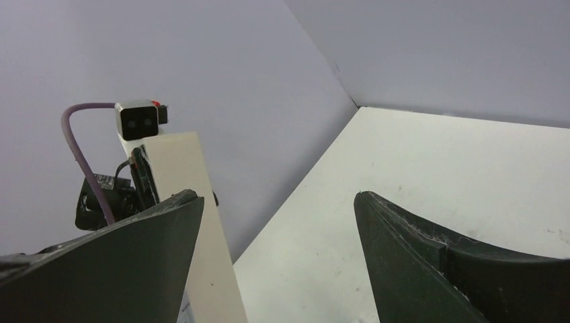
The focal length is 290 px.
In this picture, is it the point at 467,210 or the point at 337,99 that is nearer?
the point at 467,210

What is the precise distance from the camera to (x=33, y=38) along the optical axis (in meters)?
0.547

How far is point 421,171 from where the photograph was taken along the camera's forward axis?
2.149 ft

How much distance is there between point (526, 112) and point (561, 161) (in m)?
0.114

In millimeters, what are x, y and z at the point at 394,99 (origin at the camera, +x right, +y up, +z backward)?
(310, 172, -811)

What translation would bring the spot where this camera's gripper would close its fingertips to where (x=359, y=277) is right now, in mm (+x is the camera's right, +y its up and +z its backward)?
(157, -216, -436)

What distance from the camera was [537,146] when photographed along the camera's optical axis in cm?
53.3

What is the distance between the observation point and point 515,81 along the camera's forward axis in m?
0.521

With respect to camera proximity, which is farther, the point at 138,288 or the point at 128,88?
the point at 128,88

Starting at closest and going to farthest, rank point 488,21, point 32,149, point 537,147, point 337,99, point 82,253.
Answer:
point 82,253, point 488,21, point 537,147, point 32,149, point 337,99

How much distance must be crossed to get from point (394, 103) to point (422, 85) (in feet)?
0.447

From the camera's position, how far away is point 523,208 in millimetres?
482

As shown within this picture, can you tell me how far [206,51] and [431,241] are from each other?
0.731 meters

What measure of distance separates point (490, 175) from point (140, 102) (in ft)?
2.000

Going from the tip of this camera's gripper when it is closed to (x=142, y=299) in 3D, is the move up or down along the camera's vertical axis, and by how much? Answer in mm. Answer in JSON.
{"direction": "down", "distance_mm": 24}

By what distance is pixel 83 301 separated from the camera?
0.062 m

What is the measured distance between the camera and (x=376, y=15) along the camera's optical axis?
0.614 meters

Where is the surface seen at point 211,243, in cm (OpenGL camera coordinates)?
(-6.2, -7.2, -25.2)

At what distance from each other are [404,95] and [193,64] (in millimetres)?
542

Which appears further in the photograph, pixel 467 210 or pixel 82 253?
pixel 467 210

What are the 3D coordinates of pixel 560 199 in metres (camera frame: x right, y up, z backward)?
(0.442, -0.061, -0.459)

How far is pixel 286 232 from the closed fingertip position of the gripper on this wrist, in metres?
0.675

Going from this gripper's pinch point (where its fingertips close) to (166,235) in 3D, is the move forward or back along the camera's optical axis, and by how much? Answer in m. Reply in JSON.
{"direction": "back", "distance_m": 0.044}

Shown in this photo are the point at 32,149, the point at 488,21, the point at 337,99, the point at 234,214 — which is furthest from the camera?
the point at 337,99

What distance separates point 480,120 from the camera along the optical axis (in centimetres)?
64.3

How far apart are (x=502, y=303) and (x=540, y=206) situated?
562 mm

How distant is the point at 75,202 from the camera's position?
0.641 meters
